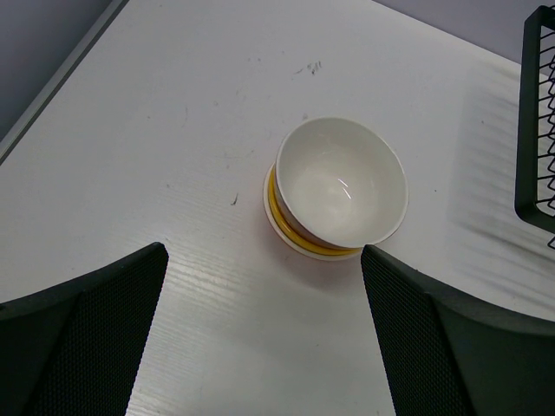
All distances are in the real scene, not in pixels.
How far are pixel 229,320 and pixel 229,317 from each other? 0.1in
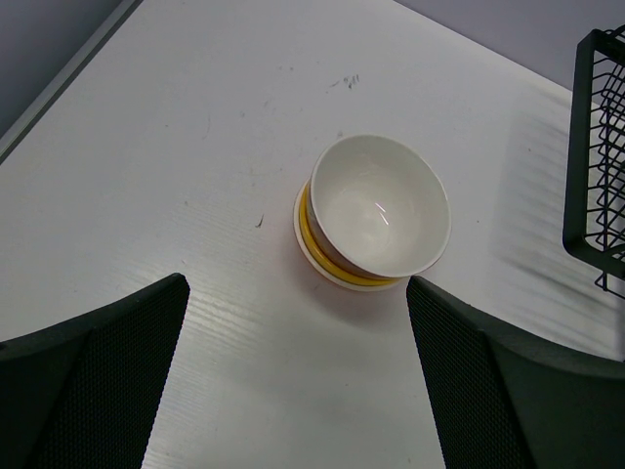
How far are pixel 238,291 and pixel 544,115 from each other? 18.5in
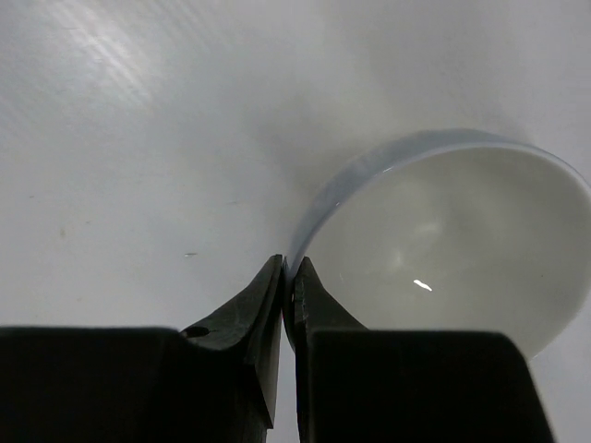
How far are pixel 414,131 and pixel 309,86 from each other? 2.1in
